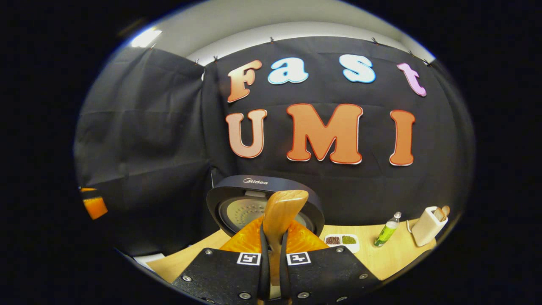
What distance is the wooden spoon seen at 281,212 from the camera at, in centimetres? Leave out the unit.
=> 10.1
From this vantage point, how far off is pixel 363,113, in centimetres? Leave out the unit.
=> 53.3
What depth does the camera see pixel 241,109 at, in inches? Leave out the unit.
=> 31.8
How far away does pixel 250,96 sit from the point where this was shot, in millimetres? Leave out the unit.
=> 773
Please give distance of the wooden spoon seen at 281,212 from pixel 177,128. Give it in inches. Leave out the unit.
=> 38.0
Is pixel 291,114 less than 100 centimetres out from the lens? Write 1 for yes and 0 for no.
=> 1
